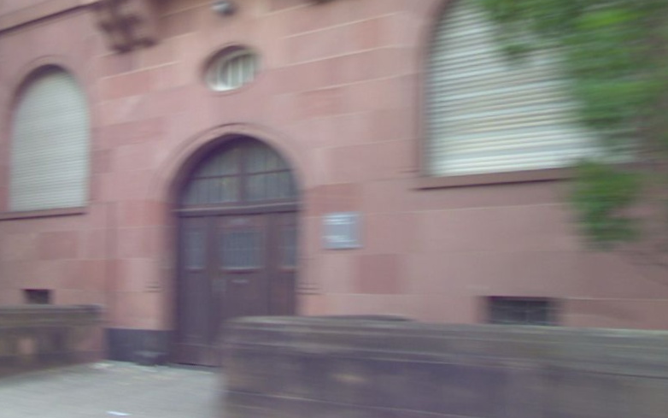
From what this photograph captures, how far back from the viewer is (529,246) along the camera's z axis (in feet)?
31.2

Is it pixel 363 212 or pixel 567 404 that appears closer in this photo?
pixel 567 404

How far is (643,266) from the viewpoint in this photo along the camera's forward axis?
8.91 meters

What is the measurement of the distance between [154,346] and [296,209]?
2.89m

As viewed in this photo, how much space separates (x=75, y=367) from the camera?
11.9m

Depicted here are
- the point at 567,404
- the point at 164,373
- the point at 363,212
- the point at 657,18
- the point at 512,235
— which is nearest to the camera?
the point at 657,18

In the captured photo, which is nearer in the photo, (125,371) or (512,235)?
(512,235)

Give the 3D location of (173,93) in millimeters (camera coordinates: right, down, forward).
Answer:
(-2337, -1642, 12331)

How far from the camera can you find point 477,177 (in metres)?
9.78

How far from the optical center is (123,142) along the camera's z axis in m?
12.8

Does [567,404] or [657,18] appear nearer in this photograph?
[657,18]

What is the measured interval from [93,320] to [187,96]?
354 cm

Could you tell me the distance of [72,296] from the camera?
42.9 ft

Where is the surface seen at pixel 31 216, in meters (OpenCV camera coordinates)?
(-5.05, 0.10, 13.69)

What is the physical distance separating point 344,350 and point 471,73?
432 centimetres

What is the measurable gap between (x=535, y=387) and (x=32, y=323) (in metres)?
7.49

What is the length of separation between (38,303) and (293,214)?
5430 mm

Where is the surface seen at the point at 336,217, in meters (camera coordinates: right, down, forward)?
(0.01, 0.11, 10.71)

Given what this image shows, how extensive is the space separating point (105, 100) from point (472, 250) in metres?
6.35

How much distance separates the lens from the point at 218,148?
1219 centimetres

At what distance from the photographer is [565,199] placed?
9.34 m

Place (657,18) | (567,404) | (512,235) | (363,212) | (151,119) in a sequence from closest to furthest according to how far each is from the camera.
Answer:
(657,18)
(567,404)
(512,235)
(363,212)
(151,119)

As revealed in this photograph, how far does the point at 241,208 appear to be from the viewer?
1191 cm
